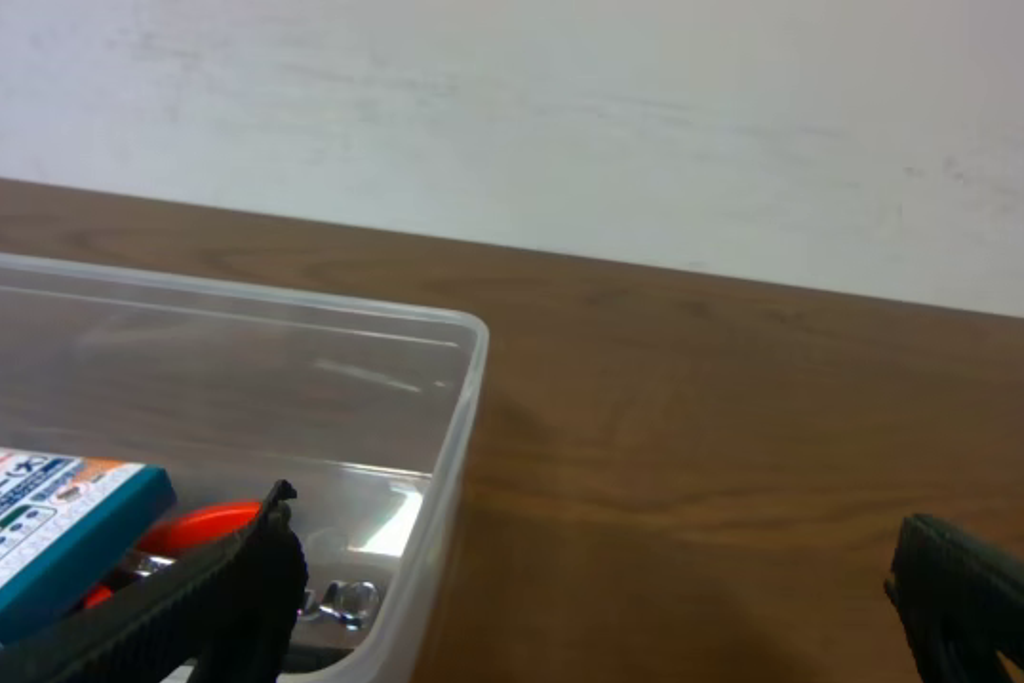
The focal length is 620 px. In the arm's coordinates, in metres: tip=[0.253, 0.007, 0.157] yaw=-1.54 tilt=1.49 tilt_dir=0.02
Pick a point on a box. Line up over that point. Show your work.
Box: pixel (236, 383)
Going straight down, the gripper lands: below the image
Offset right in the image ~ -0.171 m
Offset up in the image ~ 0.193 m
Image right, in the arm's axes = (cos(yaw), sin(yaw)) = (cos(-1.54), sin(-1.54)) = (0.031, -1.000)
Image up, in the arm's axes = (-sin(yaw), cos(yaw)) = (1.000, 0.031)
Move = offset right * image right + offset up * image up = -0.171 * (0.031, -1.000) + 0.193 * (1.000, 0.031) = (0.188, 0.177) m
Goal = tip + move = (0.253, 0.007) + (0.188, 0.177) = (0.441, 0.184) m
Length of the move = sqrt(0.188**2 + 0.177**2) = 0.258 m
Already lined up (within 0.02 m)? 0.258 >= 0.02, so no
